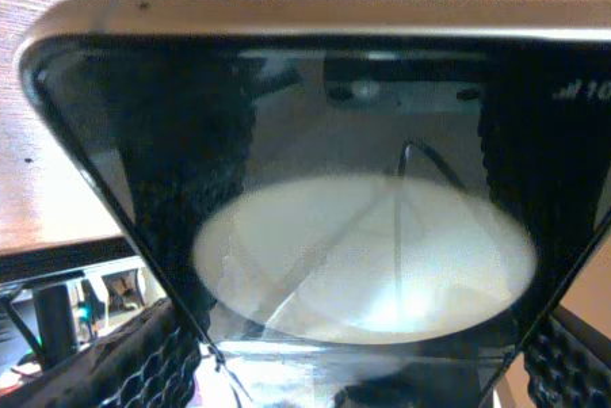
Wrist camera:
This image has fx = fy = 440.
Prompt: the move, not forward, that aims the claw at the phone? Roughly is fine.
Response: right: 1 mm; up: 45 mm

Prompt: Estimate how far from the lens the phone is. Roughly is fine.
Response: 61 mm

